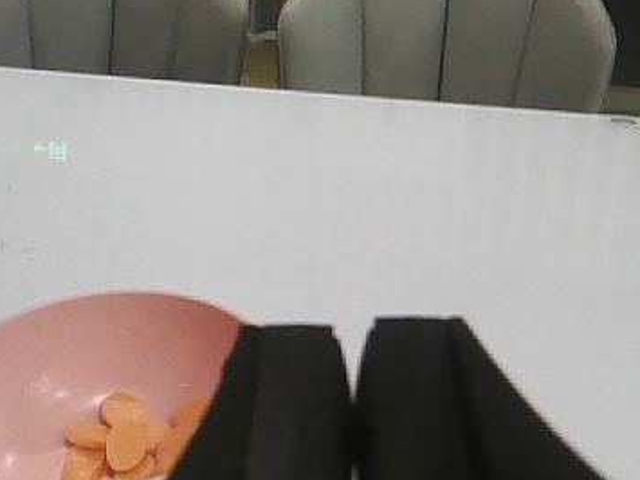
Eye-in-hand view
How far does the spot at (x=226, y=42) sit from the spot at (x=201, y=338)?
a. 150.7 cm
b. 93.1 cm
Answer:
b
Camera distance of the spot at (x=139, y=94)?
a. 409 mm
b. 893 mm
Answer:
b
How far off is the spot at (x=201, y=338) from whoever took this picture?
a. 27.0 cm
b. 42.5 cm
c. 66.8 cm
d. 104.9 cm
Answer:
b
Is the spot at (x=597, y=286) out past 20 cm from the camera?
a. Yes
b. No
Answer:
a
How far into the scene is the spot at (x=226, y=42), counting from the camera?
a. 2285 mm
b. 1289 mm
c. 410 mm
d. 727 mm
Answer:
b
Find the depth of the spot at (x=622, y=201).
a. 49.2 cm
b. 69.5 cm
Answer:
b
